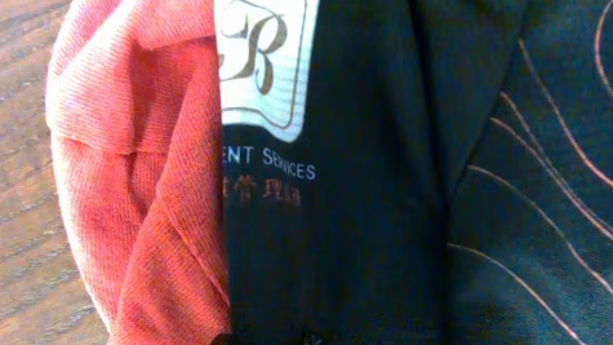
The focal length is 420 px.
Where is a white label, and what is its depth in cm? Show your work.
Pixel: (263, 9)
Endpoints: (220, 62), (309, 62)
Apparent span = 309 - 220 = 89 px
Physical span ≈ 1.8 cm
Distance from the camera = focal length · physical span / apparent span = 420 · 1.8 / 89 = 8.5 cm
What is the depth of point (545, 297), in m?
0.086
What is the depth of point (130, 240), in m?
0.094
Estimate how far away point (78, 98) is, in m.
0.086
